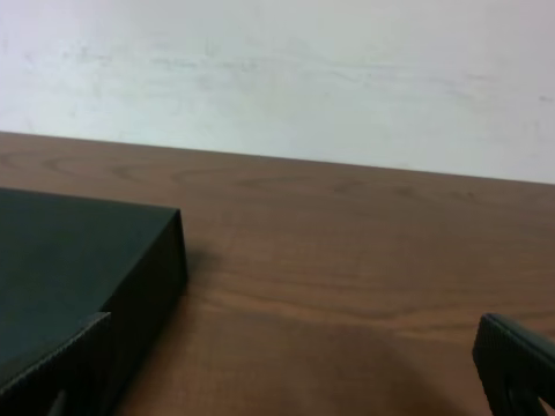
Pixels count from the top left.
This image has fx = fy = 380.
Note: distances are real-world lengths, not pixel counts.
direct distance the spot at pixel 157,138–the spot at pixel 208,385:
475 mm
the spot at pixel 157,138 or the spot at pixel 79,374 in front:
The spot at pixel 79,374
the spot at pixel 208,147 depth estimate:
637 mm
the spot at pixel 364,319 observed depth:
323 mm
